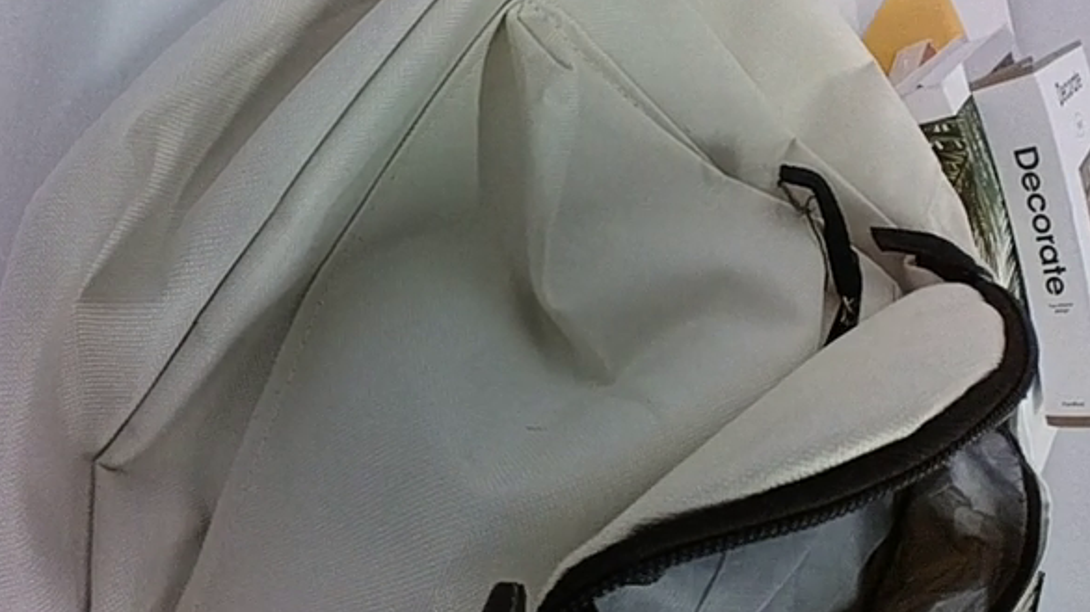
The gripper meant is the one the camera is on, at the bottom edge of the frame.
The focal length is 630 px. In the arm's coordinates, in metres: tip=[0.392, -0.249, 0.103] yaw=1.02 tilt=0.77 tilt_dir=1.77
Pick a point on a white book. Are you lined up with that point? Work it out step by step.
White book: pixel (1064, 218)
Where the gripper would land if lowered straight down: (402, 506)
Offset right in the picture ≈ 0.340 m
Offset up in the picture ≈ 0.094 m
Picture right, in the arm's axes = (cos(yaw), sin(yaw)) = (cos(1.02), sin(1.02)) = (0.523, 0.852)
Picture up, in the arm's axes = (-sin(yaw), cos(yaw)) = (-0.852, 0.523)
Move = offset right · picture right + offset up · picture up = 0.340 · (0.523, 0.852) + 0.094 · (-0.852, 0.523) = (0.098, 0.339) m
New position = tip + move = (0.392, -0.249) + (0.098, 0.339) = (0.490, 0.090) m
Length of the move = √(0.098² + 0.339²) = 0.353 m
Lined up (within 0.02 m)? 0.353 ≥ 0.02, so no
